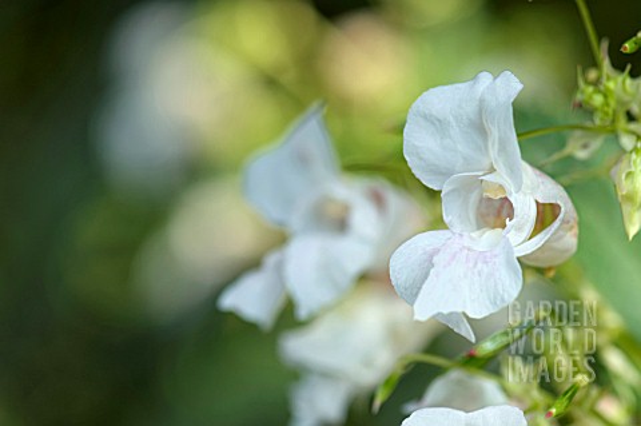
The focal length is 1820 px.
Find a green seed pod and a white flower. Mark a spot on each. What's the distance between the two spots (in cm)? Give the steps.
Green seed pod: pixel (568, 397), depth ≈ 22.6 cm
White flower: pixel (478, 206), depth ≈ 24.0 cm
Gap in the image plane ≈ 2.6 cm
Depth gap = 24.0 − 22.6 = 1.4 cm
Distance = √(gap in the image plane² + depth gap²) = √(2.6² + 1.4²) = 3.0 cm
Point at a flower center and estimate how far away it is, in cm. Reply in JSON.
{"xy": [494, 206], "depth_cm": 24.3}
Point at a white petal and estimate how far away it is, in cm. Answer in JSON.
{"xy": [291, 168], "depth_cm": 30.0}
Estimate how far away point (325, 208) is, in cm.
29.9
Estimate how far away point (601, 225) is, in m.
0.29
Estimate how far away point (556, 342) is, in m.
0.26
